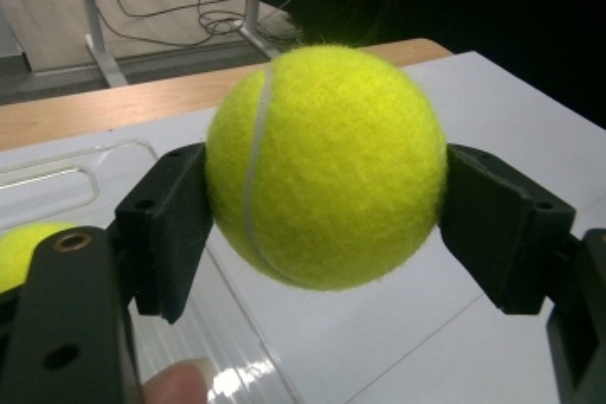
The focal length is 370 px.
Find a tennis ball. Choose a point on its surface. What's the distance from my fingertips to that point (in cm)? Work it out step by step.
Where the fingertips would meet: pixel (317, 186), depth ≈ 10.8 cm
Tennis ball: pixel (327, 165), depth ≈ 8.4 cm
Forward = object depth − fingertip depth = 8.4 − 10.8 = -2.4 cm
Right of the fingertips ≈ 0.1 cm
Down from the fingertips ≈ -0.4 cm
Distance = √(forward² + right² + down²) = √((-2.4)² + 0.1² + (-0.4)²) = 2.4 cm
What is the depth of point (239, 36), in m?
2.026
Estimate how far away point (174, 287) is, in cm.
8.1
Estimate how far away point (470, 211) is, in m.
0.093
